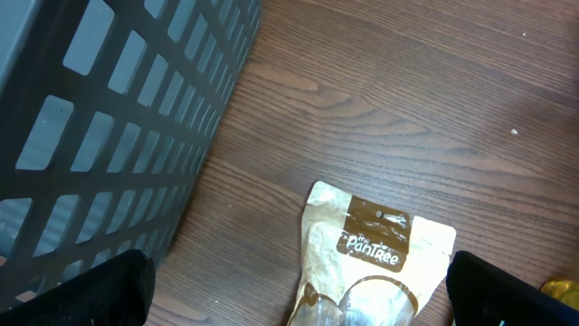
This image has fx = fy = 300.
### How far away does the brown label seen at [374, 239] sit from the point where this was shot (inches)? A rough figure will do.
12 in.

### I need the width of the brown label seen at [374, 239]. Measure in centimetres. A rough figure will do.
7 cm.

